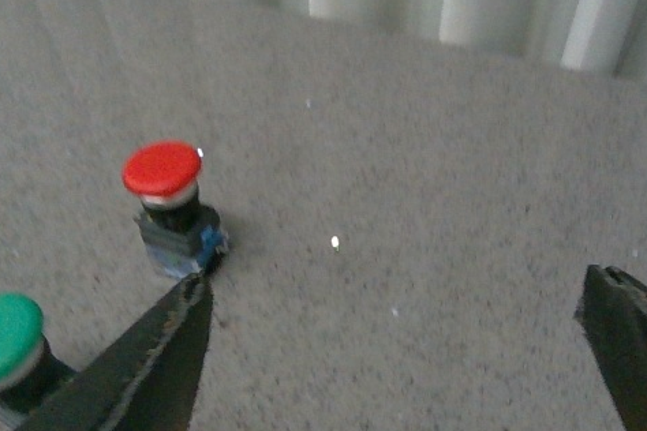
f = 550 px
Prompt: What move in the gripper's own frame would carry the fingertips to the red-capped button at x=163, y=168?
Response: Left by 0.092 m, down by 0.064 m, forward by 0.152 m

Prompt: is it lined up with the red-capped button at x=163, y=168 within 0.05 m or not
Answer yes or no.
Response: No

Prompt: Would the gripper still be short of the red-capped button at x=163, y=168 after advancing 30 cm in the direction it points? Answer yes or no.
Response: No

